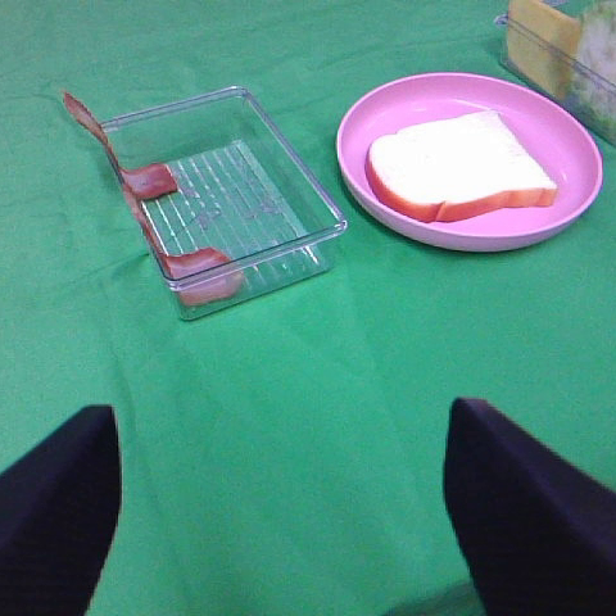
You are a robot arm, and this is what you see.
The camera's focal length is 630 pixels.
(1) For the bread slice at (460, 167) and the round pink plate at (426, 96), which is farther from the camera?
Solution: round pink plate
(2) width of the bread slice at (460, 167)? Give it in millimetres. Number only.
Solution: 131
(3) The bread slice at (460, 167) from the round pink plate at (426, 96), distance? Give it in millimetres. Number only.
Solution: 111
